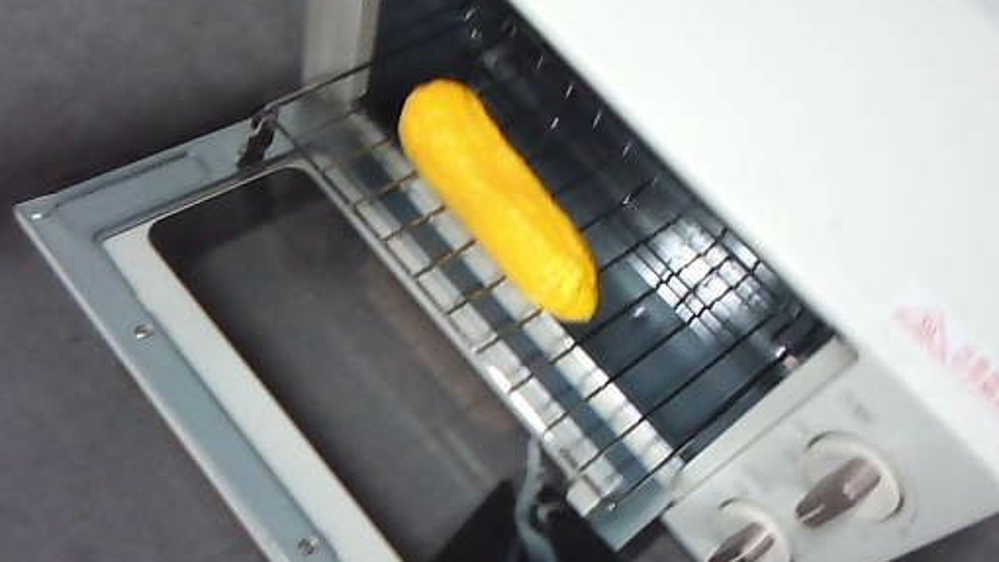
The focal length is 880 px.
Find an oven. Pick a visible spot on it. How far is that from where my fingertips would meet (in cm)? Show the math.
Where the fingertips would meet: at (528, 502), depth ≈ 13.4 cm
Oven: at (855, 218), depth ≈ 31.0 cm
Ahead = object depth - fingertip depth = 31.0 - 13.4 = 17.6 cm
Right of the fingertips ≈ 11.4 cm
Down from the fingertips ≈ -6.6 cm
Straight-line distance = √(ahead² + right² + down²) = √(17.6² + 11.4² + (-6.6)²) = 22.0 cm
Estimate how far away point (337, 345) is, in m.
0.46
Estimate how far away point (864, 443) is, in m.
0.31
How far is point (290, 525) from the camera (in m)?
0.38
